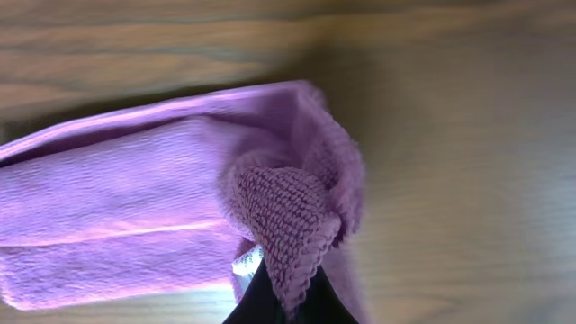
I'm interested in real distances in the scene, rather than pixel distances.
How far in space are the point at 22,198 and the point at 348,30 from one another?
0.679 ft

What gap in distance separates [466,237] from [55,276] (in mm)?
269

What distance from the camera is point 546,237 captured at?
7.41 inches

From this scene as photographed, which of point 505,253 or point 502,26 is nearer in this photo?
point 502,26

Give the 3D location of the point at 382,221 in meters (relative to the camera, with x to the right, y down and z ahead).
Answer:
(0.063, 0.039, 0.187)

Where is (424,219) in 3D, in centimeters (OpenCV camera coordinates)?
(8.9, 3.7, 18.6)

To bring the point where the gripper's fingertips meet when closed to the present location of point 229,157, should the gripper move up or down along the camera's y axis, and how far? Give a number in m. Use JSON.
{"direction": "up", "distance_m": 0.036}

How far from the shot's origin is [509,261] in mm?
195

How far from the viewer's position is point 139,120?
0.165 meters

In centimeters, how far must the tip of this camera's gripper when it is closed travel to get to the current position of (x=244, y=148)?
8.1

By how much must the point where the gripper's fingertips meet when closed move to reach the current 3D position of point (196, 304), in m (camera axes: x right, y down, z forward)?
(-0.066, 0.072, 0.120)

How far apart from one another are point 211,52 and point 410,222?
15.8 cm

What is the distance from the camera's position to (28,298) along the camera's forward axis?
0.189m

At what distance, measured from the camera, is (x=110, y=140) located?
0.169 meters

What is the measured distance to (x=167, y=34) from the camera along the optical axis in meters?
0.153

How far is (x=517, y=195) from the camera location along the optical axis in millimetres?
179

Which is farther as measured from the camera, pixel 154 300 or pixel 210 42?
pixel 154 300

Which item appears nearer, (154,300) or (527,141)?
(527,141)

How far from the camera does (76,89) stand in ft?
0.540

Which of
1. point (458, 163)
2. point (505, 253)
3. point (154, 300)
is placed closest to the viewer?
point (458, 163)

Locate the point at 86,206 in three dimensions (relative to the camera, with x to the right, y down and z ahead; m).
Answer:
(-0.117, 0.027, 0.171)

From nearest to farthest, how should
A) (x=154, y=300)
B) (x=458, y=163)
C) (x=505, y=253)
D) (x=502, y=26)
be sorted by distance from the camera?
1. (x=502, y=26)
2. (x=458, y=163)
3. (x=505, y=253)
4. (x=154, y=300)

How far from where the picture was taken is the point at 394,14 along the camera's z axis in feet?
0.484

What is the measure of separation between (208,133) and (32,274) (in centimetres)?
15.1

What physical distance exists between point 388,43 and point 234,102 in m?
0.087

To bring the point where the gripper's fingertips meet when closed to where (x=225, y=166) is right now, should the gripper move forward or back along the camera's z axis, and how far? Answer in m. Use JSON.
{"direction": "forward", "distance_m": 0.067}

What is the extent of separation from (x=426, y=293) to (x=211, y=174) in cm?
17.2
